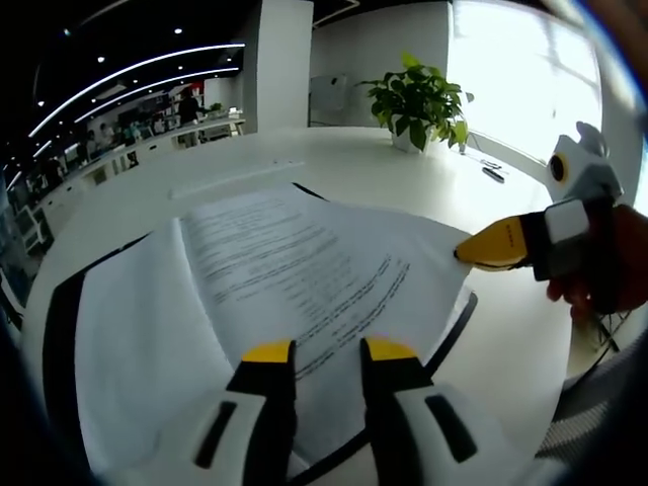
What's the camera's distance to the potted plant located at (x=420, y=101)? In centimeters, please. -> 50.7
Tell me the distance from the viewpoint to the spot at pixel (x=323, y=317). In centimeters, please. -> 14.2
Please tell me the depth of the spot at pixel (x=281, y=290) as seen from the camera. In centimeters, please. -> 16.0
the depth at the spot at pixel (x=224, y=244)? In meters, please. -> 0.199
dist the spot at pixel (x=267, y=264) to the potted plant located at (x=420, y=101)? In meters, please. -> 0.657
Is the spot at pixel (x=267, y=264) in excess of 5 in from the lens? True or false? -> true
